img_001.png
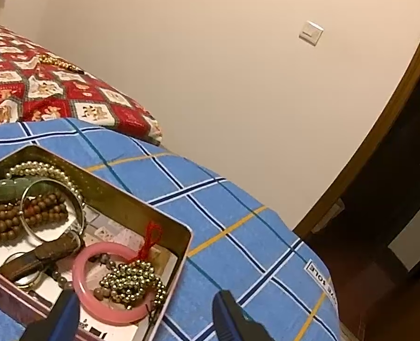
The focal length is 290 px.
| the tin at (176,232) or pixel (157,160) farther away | pixel (157,160) |
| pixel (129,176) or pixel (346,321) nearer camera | pixel (129,176) |
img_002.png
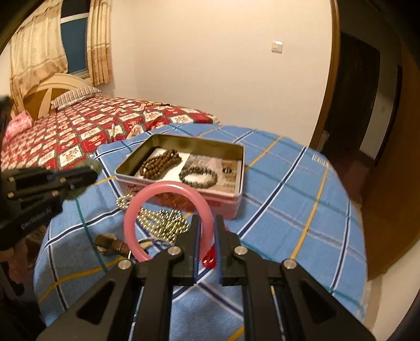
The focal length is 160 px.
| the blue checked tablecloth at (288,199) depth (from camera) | 25 centimeters |
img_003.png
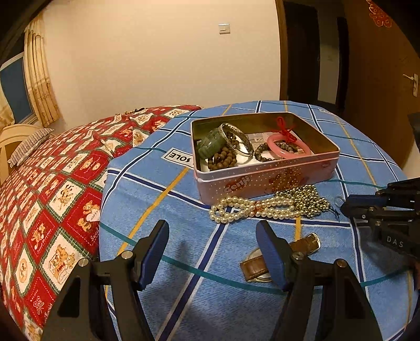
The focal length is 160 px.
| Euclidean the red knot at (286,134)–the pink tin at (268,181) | 13 centimeters |
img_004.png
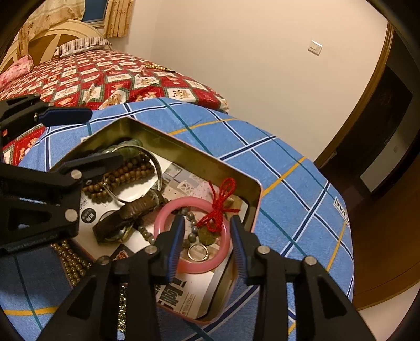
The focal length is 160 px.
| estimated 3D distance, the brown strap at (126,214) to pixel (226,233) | 10 centimeters |
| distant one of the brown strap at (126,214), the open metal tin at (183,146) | the open metal tin |
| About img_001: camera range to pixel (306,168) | 128 centimeters |
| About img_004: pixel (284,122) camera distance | 107 centimeters |
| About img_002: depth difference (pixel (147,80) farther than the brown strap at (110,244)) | 165 centimeters |
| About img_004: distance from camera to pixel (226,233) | 16 centimeters |
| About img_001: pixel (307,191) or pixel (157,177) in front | pixel (157,177) |
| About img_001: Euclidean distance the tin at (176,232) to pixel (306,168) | 112 centimeters |
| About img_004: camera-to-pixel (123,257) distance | 12 centimeters |
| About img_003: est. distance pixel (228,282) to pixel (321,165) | 17 centimeters |
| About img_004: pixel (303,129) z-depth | 99 centimeters |
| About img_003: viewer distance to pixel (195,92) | 128 centimeters |
